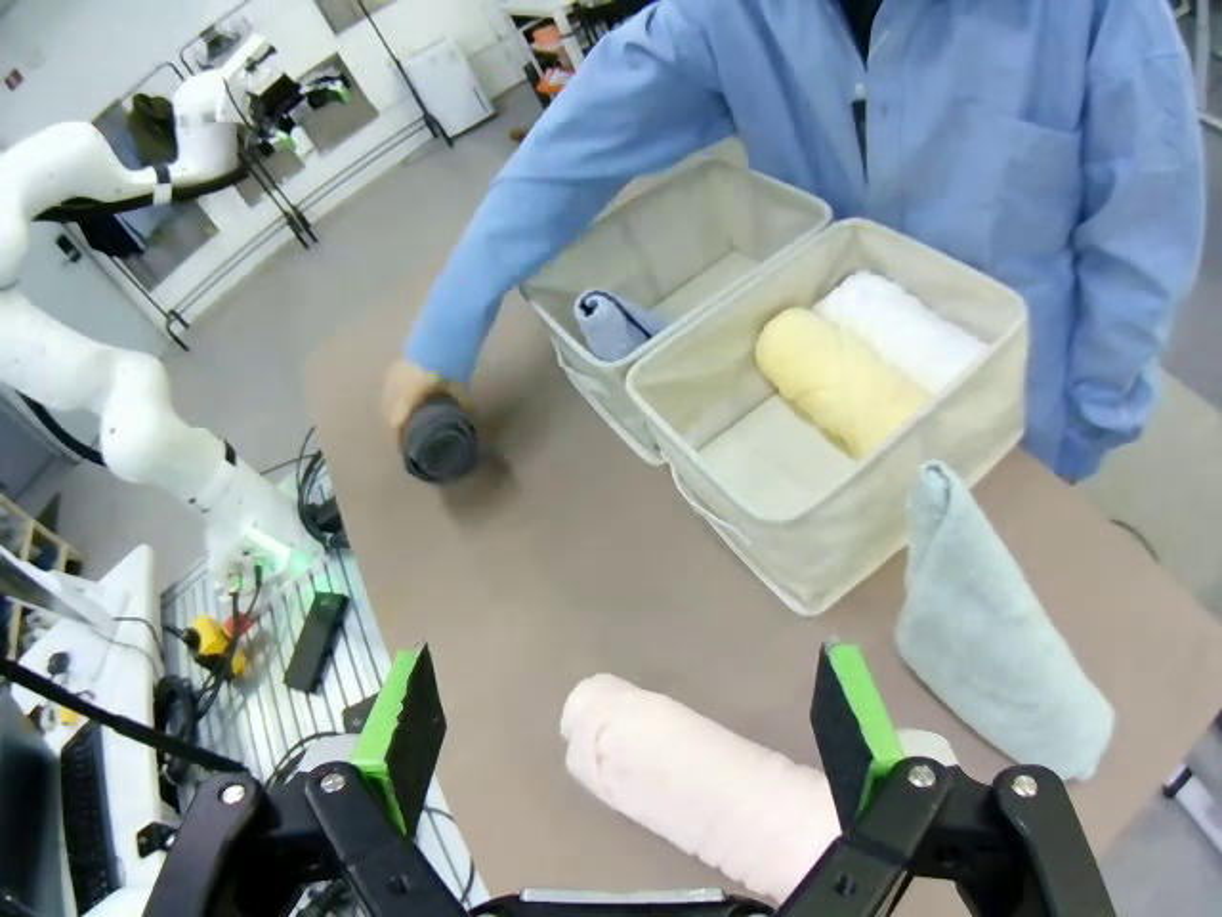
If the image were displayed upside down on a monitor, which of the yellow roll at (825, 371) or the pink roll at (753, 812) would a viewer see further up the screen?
the pink roll
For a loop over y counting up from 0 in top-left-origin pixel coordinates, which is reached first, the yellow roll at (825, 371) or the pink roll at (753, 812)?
the yellow roll
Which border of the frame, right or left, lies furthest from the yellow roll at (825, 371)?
left
